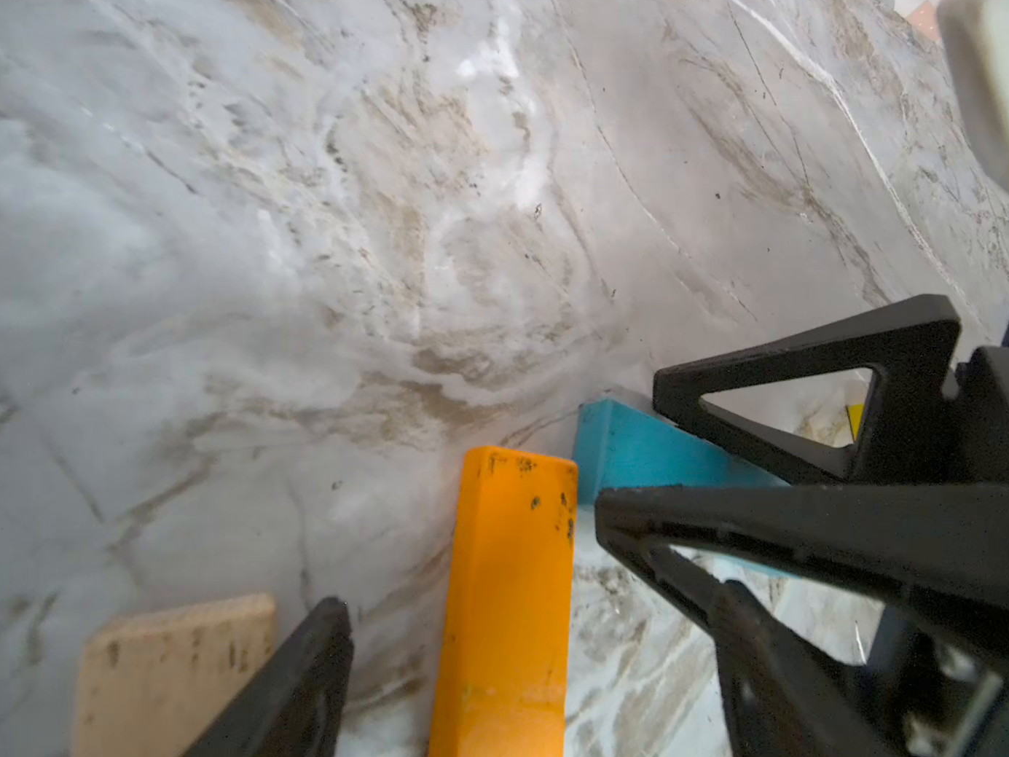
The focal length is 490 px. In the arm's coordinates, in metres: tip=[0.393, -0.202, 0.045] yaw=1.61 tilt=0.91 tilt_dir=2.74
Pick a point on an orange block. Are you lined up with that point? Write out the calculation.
Orange block: at (505, 605)
Going straight down, the gripper lands at: (473, 604)
Offset right in the image ≈ 0.008 m
Offset up in the image ≈ -0.001 m
Image right, in the arm's axes = (cos(yaw), sin(yaw)) = (cos(1.61), sin(1.61)) = (-0.039, 0.999)
Image up, in the arm's axes = (-sin(yaw), cos(yaw)) = (-0.999, -0.039)
Move = offset right × image right + offset up × image up = 0.008 × (-0.039, 0.999) + (-0.001) × (-0.999, -0.039) = (0.001, 0.008) m
New position = tip + move = (0.393, -0.202) + (0.001, 0.008) = (0.394, -0.194) m
Distance to move = √(0.001² + 0.008²) = 0.008 m
Lined up (within 0.02 m)? 0.008 < 0.02, so yes
